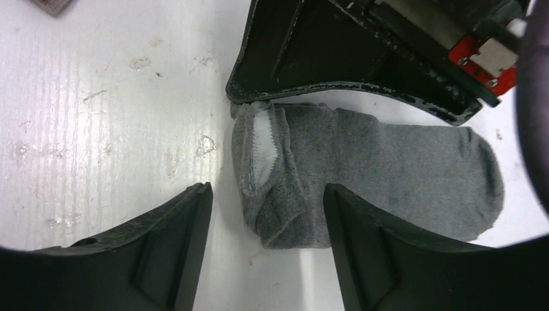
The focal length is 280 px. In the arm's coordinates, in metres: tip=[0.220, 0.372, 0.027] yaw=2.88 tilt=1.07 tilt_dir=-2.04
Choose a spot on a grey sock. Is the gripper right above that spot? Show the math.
Grey sock: at (422, 170)
Going straight down, the gripper lands at: (266, 189)
Offset right in the image ≈ 0.130 m
Offset up in the image ≈ 0.017 m
Image right, in the arm's axes = (cos(yaw), sin(yaw)) = (cos(2.88), sin(2.88)) = (-0.966, 0.259)
Image up, in the arm's axes = (-sin(yaw), cos(yaw)) = (-0.259, -0.966)
Move = offset right × image right + offset up × image up = 0.130 × (-0.966, 0.259) + 0.017 × (-0.259, -0.966) = (-0.130, 0.017) m
New position = tip + move = (0.220, 0.372) + (-0.130, 0.017) = (0.090, 0.389) m
Length of the move = √((-0.130)² + 0.017²) = 0.131 m
Lined up (within 0.02 m)? 0.131 ≥ 0.02, so no
